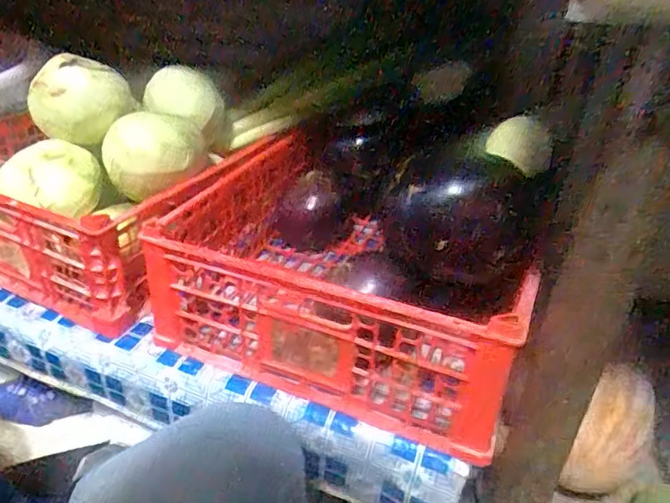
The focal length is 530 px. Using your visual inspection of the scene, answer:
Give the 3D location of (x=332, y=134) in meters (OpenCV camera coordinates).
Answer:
(-0.005, -0.164, 0.738)

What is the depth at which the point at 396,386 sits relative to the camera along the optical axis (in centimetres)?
47.0

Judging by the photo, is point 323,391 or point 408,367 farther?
point 323,391

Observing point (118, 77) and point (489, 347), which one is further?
point (118, 77)

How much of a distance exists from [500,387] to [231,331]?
0.829 feet

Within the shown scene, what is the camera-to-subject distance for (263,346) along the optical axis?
512 mm

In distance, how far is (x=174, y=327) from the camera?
0.543 metres

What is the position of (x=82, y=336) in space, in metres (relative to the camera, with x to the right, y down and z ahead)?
(-0.278, 0.094, 0.558)

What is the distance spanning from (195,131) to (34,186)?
0.612 ft

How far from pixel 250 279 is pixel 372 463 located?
19.9cm

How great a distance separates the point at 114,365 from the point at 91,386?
0.199ft

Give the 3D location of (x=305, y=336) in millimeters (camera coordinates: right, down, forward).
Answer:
(-28, 78, 482)

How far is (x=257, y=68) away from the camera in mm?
696

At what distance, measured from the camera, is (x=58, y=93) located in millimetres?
562

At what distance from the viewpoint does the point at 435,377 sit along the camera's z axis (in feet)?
1.456

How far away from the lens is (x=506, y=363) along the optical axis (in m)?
0.405

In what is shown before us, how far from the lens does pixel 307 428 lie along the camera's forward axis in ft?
1.610

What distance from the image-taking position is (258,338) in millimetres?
508

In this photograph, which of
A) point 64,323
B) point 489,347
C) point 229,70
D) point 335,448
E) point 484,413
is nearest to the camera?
point 489,347

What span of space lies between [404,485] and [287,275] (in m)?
0.218

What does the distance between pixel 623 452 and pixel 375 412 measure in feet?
0.894

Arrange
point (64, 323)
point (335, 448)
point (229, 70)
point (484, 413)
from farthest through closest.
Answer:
point (229, 70) > point (64, 323) > point (335, 448) > point (484, 413)

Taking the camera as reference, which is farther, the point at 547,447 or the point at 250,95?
the point at 250,95
